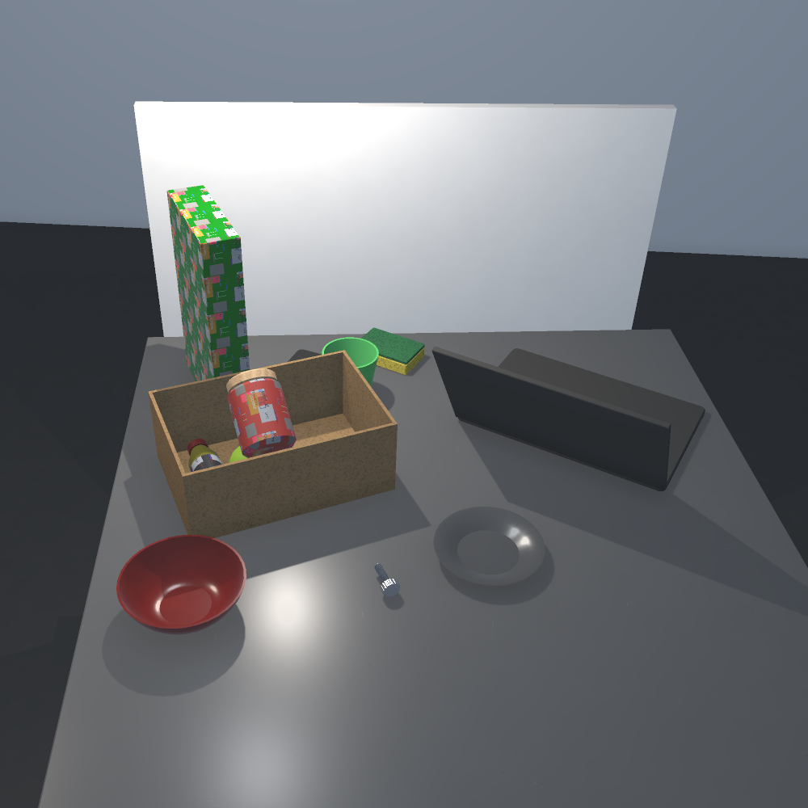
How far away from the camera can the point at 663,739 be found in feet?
3.570

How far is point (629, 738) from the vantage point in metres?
1.088

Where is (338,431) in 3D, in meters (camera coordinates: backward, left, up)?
(-1.512, 0.103, -0.043)

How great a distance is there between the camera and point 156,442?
1428mm

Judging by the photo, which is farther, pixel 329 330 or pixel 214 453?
pixel 329 330

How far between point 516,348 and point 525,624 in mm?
618

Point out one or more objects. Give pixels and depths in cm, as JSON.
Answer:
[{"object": "jar", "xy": [259, 413], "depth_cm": 131.4}, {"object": "laptop", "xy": [573, 414], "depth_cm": 133.4}]

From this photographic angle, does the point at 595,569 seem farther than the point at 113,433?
No

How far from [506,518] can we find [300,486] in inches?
11.33

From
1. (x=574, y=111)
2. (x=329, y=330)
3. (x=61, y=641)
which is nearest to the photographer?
(x=574, y=111)

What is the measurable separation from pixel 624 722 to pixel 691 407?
25.01 inches

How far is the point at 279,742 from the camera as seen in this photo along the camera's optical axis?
1.068 metres

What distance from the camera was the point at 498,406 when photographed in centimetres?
142.9

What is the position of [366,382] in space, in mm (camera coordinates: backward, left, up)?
(-1419, 55, 31)

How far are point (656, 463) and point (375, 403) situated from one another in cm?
40.4

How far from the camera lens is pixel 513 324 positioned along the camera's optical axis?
2.024 meters

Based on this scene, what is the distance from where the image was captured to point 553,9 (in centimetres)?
348.5

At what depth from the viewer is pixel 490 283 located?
6.432ft
